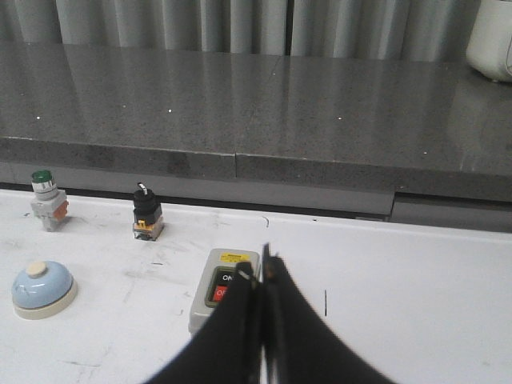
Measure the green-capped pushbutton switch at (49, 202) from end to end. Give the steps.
True size ~ 6.9 cm
Edge pixels: (32, 178), (61, 220)
Size in the image = sqrt((61 - 32)**2 + (220 - 178)**2) = 51 px
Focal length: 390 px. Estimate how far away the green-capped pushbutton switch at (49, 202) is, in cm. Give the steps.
Depth = focal length * true size / size in the image = 390 * 6.9 / 51 = 52.8 cm
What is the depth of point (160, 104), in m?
0.716
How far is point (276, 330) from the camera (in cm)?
7.7
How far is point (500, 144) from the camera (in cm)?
58.2
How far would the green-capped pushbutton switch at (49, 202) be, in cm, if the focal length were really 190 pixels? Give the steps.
Depth = focal length * true size / size in the image = 190 * 6.9 / 51 = 25.7 cm
